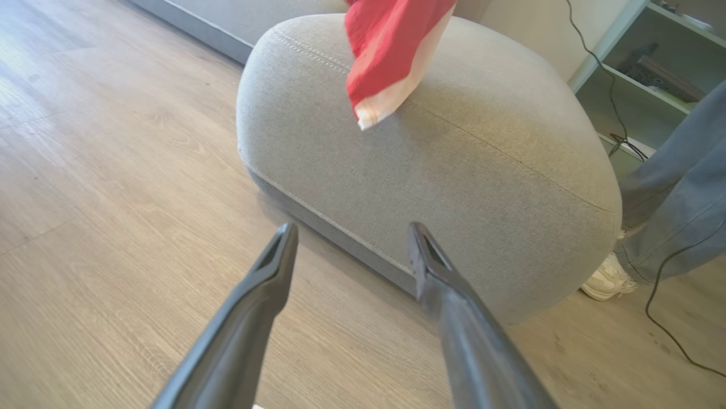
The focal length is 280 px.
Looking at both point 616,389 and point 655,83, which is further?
point 655,83

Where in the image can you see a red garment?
[391, 51]

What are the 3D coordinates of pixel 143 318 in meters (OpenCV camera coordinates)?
(-0.303, 0.173, 0.380)

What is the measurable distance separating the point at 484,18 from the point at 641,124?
897 millimetres

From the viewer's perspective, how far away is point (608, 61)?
3.920 ft

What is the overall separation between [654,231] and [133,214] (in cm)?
110.7

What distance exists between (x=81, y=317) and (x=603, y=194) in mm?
672

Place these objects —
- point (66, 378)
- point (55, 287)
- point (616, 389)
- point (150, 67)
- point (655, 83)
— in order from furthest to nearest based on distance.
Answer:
point (655, 83) > point (150, 67) > point (616, 389) > point (55, 287) > point (66, 378)

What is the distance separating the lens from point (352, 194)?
15.76 inches

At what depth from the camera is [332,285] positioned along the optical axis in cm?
50.6

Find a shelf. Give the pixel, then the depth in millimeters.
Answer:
(641, 67), 1132 millimeters

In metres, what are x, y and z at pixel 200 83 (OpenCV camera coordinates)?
(-0.481, -0.341, 0.830)

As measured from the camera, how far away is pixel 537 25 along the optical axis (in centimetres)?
130.0

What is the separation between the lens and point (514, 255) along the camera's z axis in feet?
1.092

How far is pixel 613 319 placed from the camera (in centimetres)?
67.2

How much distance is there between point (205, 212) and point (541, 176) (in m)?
0.548

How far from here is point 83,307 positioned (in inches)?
14.38

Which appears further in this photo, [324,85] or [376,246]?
[376,246]

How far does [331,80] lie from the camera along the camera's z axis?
347 mm
